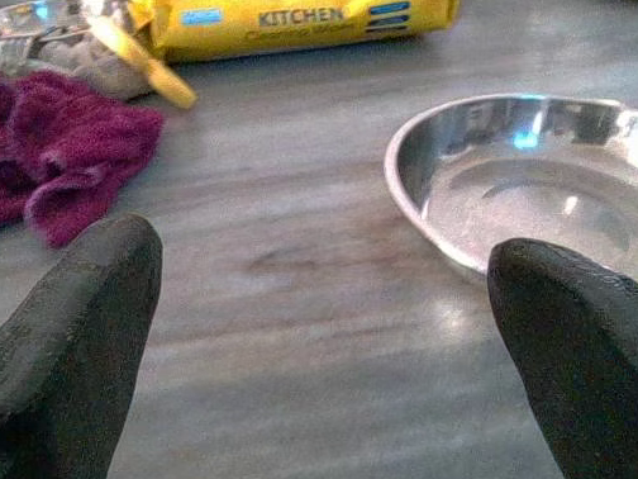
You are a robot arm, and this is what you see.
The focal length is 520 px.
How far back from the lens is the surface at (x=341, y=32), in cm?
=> 38.0 centimetres
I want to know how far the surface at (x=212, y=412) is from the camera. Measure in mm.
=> 168 millimetres
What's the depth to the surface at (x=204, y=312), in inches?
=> 7.9 inches
